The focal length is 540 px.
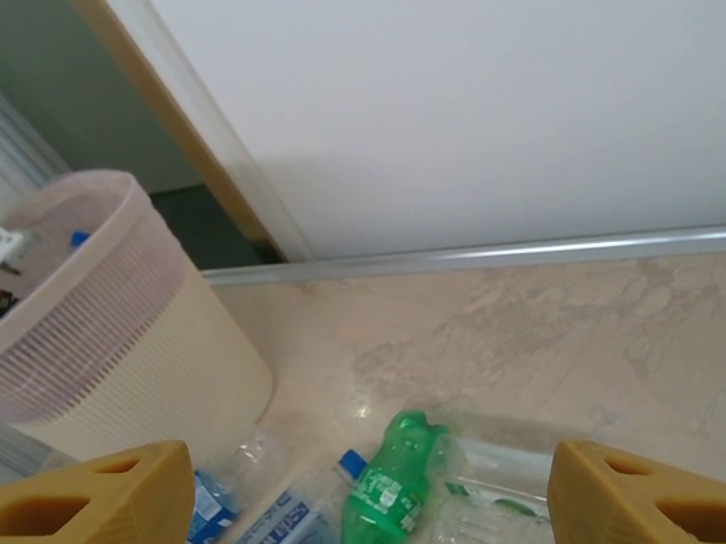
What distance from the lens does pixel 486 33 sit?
554 mm

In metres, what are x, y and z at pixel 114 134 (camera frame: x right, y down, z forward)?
(-1.445, -0.798, 3.121)

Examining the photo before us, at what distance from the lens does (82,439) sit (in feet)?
1.541

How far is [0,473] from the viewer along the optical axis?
0.775 metres

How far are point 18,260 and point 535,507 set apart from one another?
0.536 metres

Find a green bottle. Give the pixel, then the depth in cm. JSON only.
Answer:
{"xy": [391, 494], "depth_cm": 44.7}

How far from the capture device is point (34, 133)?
81.5 centimetres

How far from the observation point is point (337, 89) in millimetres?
669

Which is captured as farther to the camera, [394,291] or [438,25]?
[394,291]

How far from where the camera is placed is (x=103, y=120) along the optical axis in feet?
10.028

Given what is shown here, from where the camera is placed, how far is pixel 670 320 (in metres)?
0.511

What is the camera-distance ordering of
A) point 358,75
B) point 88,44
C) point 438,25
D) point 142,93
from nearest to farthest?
point 438,25 < point 358,75 < point 142,93 < point 88,44

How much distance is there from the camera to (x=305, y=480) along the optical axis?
49.9cm

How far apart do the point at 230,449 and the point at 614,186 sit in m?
0.544

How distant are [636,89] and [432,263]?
30.9cm

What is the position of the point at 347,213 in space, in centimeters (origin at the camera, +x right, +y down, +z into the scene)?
(-2.3, -8.9, 82.8)

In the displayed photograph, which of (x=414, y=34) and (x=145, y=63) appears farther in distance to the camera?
(x=145, y=63)

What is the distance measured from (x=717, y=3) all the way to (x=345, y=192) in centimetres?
48.7

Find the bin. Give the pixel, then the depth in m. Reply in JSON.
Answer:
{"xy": [111, 343], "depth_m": 0.483}

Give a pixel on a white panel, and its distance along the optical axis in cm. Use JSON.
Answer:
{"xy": [507, 97], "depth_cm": 59.9}
